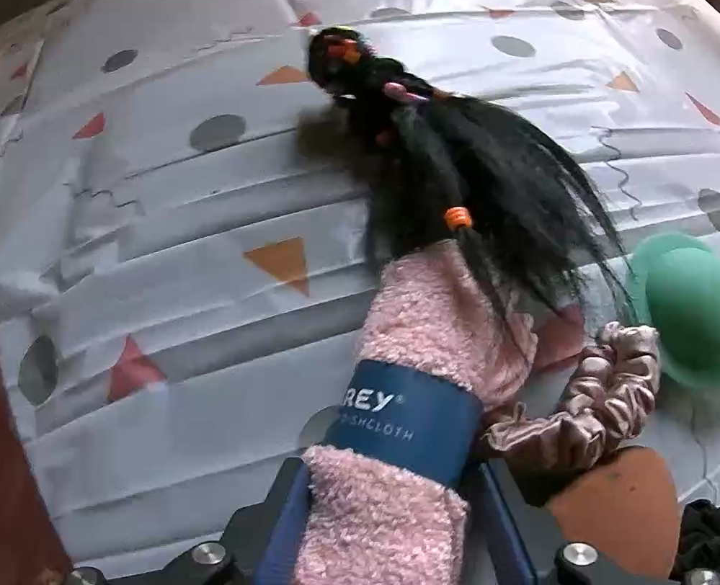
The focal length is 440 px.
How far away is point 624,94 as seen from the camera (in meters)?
0.238

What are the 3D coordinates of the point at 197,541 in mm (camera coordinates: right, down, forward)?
(-56, 80, 124)

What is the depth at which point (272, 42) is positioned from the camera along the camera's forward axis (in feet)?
0.868

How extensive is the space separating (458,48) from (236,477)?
27.3 cm

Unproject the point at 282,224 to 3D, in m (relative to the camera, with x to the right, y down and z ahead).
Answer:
(-0.033, -0.029, 0.184)

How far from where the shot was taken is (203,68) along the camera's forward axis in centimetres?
25.3

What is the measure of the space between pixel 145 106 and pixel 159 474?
0.714 ft

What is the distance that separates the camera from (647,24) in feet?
0.915

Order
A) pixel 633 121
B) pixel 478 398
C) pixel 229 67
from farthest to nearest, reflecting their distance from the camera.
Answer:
pixel 229 67 > pixel 633 121 > pixel 478 398

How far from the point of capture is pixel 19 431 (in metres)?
0.144

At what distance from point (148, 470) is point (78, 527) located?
0.040m

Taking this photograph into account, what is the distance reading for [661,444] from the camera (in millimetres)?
137

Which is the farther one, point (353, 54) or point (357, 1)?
point (357, 1)

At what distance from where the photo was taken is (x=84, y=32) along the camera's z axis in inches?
11.79

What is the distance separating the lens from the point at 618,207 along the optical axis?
19.0 centimetres

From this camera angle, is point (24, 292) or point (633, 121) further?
point (633, 121)

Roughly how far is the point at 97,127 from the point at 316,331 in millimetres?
208

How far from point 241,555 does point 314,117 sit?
0.204 m

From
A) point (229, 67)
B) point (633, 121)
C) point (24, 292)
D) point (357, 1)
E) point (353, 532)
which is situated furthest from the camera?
point (357, 1)

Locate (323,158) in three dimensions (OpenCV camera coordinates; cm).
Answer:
(-1.7, -6.3, 20.3)

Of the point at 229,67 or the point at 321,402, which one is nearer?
the point at 321,402

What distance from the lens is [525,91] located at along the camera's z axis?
232mm

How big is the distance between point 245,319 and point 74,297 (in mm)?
87
